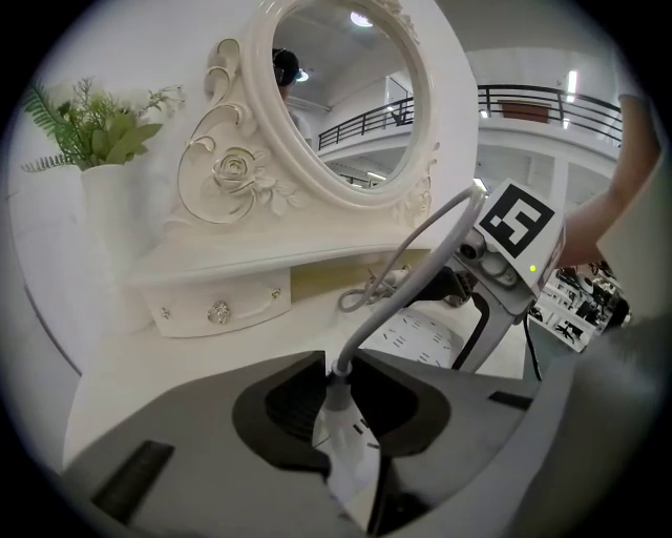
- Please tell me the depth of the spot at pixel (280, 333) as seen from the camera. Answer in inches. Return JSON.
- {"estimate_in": 7.0}
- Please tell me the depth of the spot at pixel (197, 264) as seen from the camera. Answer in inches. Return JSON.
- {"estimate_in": 4.6}
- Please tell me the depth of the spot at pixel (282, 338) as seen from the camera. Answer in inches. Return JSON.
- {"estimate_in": 6.8}
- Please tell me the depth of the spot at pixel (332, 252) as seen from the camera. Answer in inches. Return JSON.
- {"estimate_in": 7.8}
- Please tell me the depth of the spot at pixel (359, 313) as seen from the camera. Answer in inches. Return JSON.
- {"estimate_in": 9.2}
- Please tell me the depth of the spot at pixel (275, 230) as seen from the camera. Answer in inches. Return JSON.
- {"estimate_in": 10.3}
